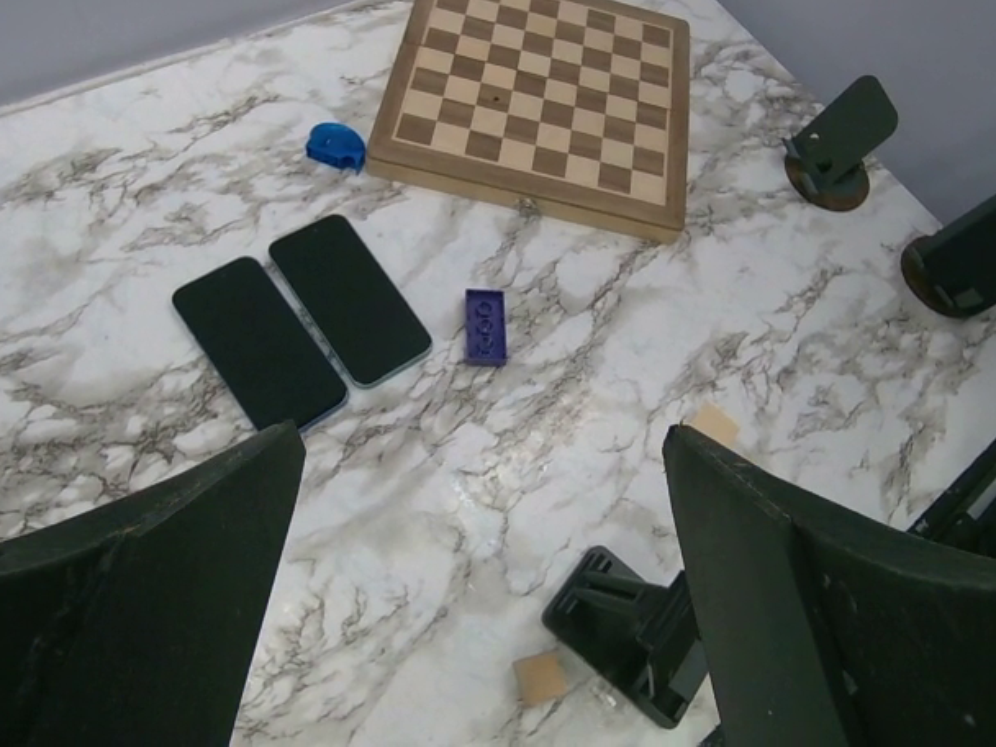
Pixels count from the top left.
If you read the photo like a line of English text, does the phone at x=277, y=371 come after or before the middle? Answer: before
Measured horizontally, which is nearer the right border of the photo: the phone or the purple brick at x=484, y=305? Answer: the purple brick
